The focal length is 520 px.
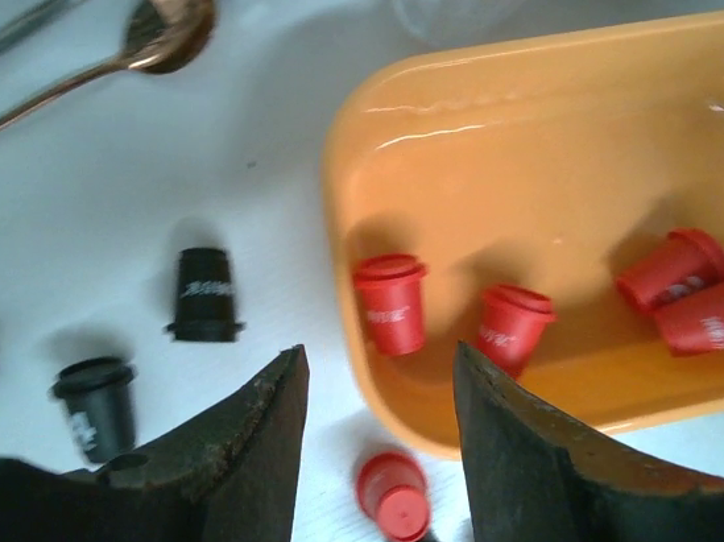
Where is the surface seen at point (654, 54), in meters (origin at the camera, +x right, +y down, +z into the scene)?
(0.130, -0.096, 0.233)

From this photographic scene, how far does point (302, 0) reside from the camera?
0.259 m

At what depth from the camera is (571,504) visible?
64mm

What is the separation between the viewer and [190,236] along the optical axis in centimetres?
25.4

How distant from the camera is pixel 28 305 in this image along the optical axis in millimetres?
246

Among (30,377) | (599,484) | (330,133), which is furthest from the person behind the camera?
(30,377)

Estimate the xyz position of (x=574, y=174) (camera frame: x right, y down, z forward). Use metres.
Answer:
(0.111, -0.050, 0.272)

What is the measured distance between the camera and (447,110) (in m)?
0.250

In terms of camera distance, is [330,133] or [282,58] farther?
[282,58]

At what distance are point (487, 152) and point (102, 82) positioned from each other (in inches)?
7.67

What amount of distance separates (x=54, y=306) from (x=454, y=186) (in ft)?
0.680

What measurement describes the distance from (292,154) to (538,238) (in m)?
0.133

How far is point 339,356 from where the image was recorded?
0.260 metres

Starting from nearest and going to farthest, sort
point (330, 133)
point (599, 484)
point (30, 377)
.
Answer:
point (599, 484)
point (330, 133)
point (30, 377)

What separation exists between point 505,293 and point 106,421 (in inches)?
7.55

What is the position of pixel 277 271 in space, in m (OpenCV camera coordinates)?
(-0.042, 0.000, 0.258)

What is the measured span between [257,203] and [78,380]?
0.377 ft

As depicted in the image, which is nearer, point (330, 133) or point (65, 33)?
point (330, 133)

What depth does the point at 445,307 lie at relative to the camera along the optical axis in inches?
10.41

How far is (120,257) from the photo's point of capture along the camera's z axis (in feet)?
0.822

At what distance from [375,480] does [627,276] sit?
160 millimetres

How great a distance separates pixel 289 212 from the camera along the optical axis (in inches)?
10.17
